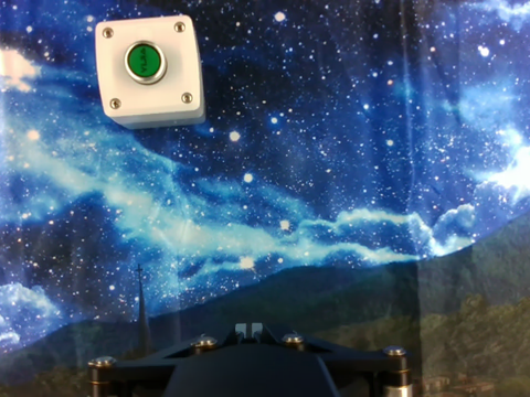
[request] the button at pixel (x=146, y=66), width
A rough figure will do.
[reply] 0.03 m
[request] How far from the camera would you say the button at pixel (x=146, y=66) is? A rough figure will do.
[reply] 0.36 m
